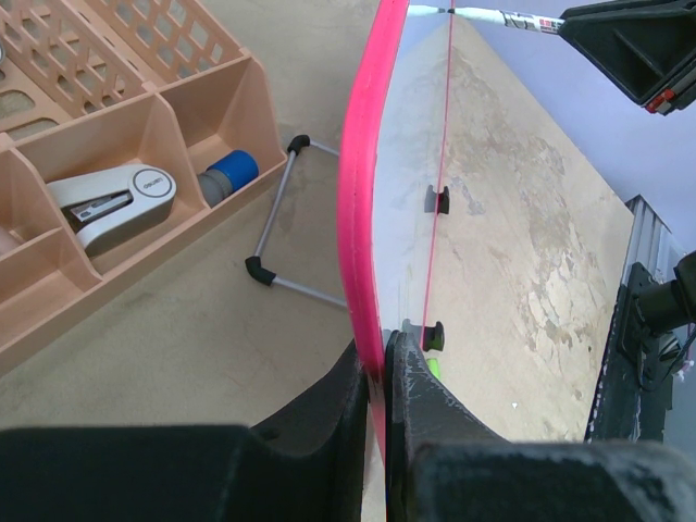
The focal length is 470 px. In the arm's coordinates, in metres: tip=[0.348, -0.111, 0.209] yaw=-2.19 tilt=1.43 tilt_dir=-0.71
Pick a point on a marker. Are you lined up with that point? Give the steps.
Marker: at (542, 24)
Going straight down, the gripper lands at: (223, 452)
Offset right in the image ≈ 0.110 m
Offset up in the image ≈ 0.265 m
Image right, in the arm's axes = (cos(yaw), sin(yaw)) = (cos(-2.19), sin(-2.19)) = (-0.580, -0.814)
Image up, in the arm's axes = (-sin(yaw), cos(yaw)) = (0.814, -0.580)
Move = offset right × image right + offset up × image up = 0.110 × (-0.580, -0.814) + 0.265 × (0.814, -0.580) = (0.152, -0.243) m
Target = tip + move = (0.348, -0.111) + (0.152, -0.243) = (0.500, -0.354) m
Distance to move = √(0.152² + (-0.243)²) = 0.287 m
Lined up (within 0.02 m)? 0.287 ≥ 0.02, so no
